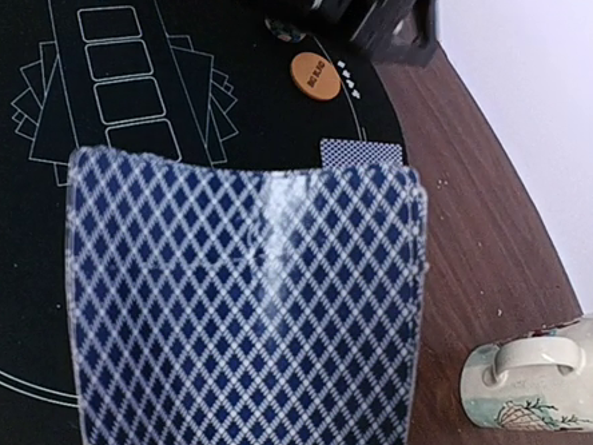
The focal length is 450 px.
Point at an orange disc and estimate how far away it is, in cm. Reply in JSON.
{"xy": [314, 72], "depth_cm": 37.7}
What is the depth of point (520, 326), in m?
0.39
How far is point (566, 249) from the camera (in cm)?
45.9
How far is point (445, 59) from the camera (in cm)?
49.4
